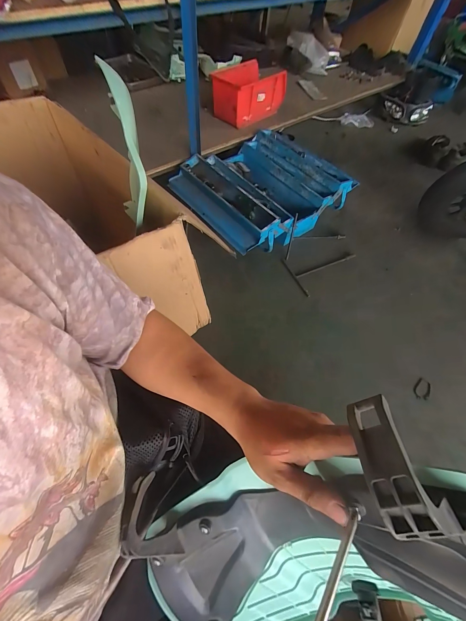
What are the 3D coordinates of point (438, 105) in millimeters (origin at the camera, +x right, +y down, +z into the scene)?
(1446, -1440, 1811)

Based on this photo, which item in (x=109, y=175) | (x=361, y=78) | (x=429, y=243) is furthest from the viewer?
(x=361, y=78)

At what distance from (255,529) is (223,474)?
0.207 feet

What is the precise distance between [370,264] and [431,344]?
357mm

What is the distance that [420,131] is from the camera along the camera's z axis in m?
1.68

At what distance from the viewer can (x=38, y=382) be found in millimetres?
174

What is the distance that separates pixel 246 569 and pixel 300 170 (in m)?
1.24

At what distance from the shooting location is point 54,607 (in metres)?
0.20

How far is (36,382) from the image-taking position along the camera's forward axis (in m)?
0.17

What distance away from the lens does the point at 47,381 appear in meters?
0.18

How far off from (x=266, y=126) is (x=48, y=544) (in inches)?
62.26

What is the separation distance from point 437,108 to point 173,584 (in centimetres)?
275.7

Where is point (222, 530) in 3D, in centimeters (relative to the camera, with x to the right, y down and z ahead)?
(-1.1, 23.3, 27.2)

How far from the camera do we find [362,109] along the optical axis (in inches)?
64.79

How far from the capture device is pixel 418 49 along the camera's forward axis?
1.65 m

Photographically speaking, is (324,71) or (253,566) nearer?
(253,566)

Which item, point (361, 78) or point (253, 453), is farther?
point (361, 78)

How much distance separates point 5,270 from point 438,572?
342mm

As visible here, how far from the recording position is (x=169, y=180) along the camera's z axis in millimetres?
1074

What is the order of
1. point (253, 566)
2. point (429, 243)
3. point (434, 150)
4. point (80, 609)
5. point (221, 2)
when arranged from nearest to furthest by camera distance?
point (80, 609)
point (253, 566)
point (221, 2)
point (429, 243)
point (434, 150)

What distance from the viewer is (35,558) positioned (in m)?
0.20

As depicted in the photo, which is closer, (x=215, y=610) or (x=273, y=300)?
(x=215, y=610)

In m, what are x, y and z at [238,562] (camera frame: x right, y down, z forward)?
(0.006, 0.263, 0.269)
